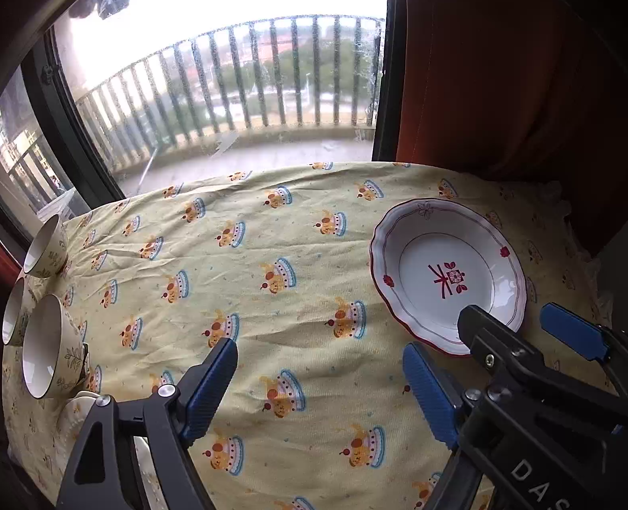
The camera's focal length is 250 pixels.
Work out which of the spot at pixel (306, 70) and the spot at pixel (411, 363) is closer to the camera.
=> Going with the spot at pixel (411, 363).
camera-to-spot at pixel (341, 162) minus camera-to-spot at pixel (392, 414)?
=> Looks like 6.9 inches.
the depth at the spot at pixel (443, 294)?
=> The spot at pixel (443, 294) sits about 8.5 inches away.
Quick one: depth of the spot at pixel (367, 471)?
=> About 5.3 inches.
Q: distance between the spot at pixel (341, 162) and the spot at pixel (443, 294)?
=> I'd say 9.0 inches.
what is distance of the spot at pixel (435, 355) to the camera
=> The depth is 7.3 inches.
